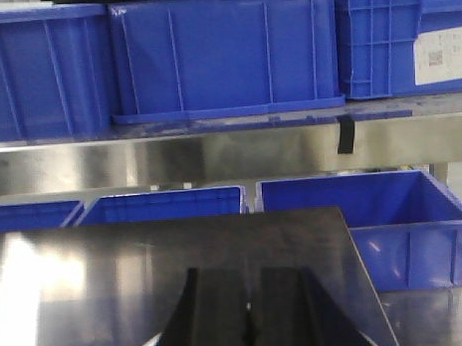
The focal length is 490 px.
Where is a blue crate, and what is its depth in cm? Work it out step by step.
Location: (224, 56)
Edge pixels: (118, 65), (335, 45)
Size in pixels = √((335 − 118)² + (65 − 45)²) = 218 px
Physical size ≈ 31.0 cm
Depth = focal length × physical size ÷ size in pixels = 490 × 31.0 ÷ 218 = 69.7 cm
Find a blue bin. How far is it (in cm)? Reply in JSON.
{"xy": [19, 71], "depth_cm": 62.4}
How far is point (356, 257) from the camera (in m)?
0.49
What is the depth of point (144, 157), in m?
0.58
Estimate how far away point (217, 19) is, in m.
0.69
